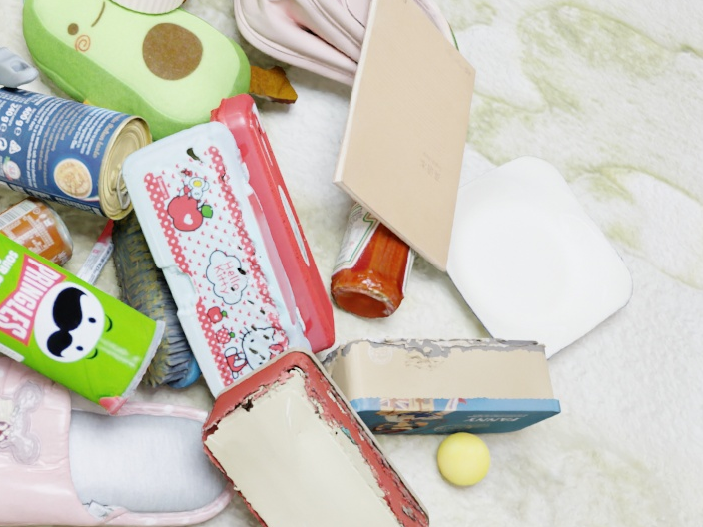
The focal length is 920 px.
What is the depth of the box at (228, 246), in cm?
67.0
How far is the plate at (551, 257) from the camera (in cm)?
80.4
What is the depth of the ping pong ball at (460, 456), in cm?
71.4
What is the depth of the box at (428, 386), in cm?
70.5
